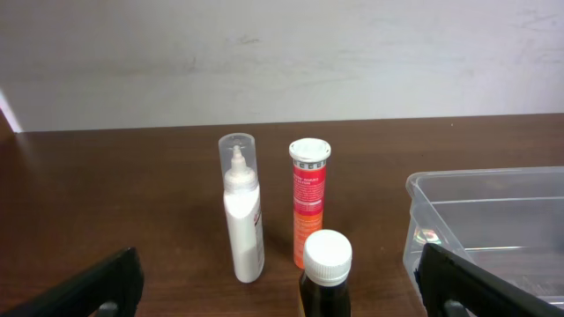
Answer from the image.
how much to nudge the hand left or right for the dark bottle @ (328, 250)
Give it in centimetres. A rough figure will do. 3 centimeters right
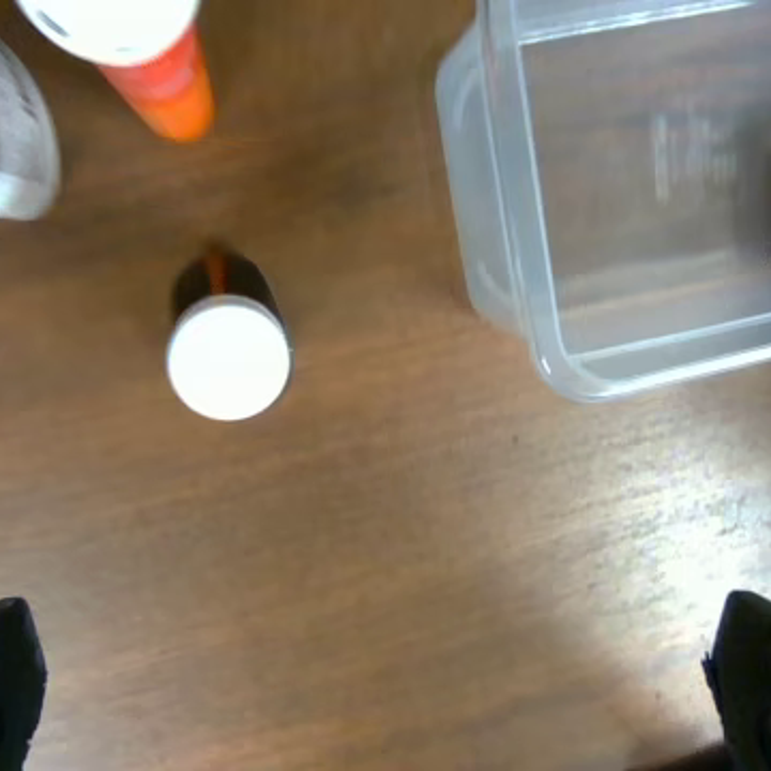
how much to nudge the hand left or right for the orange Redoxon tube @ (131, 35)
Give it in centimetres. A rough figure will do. 5 centimeters left
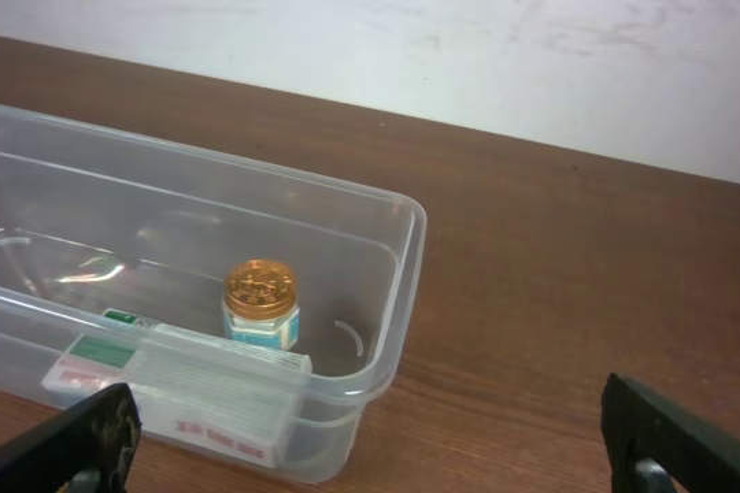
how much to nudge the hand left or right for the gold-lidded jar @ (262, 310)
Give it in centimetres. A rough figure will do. 5 centimeters left
